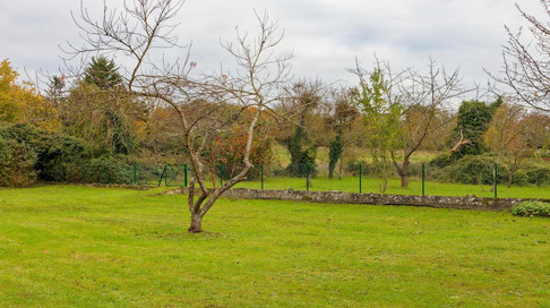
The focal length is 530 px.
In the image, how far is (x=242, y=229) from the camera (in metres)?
12.4

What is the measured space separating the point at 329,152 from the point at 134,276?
21.4 m

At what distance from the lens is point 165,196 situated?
21.3 m

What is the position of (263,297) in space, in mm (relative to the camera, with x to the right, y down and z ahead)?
(-145, 1756, 6428)

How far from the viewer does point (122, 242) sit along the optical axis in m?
10.4

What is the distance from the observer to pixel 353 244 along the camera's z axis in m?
10.4

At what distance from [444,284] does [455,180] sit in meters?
18.3

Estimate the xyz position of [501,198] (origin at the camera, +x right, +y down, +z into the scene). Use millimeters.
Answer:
(6861, 1354, 15909)

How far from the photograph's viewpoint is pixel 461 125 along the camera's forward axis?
2904cm

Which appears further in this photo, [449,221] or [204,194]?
[449,221]

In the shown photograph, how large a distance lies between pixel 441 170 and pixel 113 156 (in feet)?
52.1

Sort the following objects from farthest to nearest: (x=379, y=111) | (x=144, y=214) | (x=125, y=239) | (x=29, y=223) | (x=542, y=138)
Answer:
(x=542, y=138) → (x=379, y=111) → (x=144, y=214) → (x=29, y=223) → (x=125, y=239)

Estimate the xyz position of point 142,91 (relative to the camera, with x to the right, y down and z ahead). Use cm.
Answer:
(-260, -122, 1055)

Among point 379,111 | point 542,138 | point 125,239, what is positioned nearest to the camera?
point 125,239

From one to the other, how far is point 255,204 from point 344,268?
10.5 metres

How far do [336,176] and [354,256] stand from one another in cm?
1924

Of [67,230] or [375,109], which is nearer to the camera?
[67,230]

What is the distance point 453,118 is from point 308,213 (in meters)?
9.03

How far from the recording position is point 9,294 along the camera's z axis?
6.46 metres

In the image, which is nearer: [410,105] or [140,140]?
[410,105]

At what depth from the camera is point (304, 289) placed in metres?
6.81

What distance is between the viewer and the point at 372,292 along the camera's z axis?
21.8ft

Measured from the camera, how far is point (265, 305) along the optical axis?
6.09m
